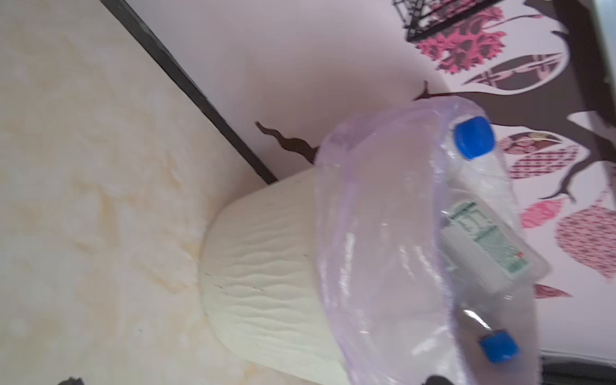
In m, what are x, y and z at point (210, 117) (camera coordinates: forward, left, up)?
(0.514, 0.147, 0.105)

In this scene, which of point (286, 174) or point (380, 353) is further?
point (286, 174)

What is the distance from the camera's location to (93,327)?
12.77 inches

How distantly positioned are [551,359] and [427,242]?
771 mm

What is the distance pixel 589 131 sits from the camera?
0.437 metres

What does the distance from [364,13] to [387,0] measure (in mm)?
25

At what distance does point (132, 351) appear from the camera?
0.350 m

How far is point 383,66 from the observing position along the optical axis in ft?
1.433

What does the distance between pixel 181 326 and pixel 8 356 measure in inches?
6.83

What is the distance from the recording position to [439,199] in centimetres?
25.1

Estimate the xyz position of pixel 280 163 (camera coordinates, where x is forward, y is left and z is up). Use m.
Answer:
(0.586, 0.050, 0.045)

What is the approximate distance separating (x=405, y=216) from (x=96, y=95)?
0.348 metres

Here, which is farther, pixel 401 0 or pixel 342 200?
pixel 401 0

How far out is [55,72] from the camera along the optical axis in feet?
1.118

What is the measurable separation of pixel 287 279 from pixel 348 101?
252 millimetres

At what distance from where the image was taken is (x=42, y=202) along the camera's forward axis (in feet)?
1.014

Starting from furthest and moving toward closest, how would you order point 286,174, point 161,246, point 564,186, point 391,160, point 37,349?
1. point 286,174
2. point 564,186
3. point 161,246
4. point 37,349
5. point 391,160

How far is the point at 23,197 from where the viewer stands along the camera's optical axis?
29.7 cm

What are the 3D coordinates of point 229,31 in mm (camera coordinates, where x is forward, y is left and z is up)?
(440, 101, 190)

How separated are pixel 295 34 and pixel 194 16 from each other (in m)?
0.132

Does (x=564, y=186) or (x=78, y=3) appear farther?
(x=564, y=186)

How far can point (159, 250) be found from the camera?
1.302 feet

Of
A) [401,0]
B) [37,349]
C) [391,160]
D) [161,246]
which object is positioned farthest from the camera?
[161,246]
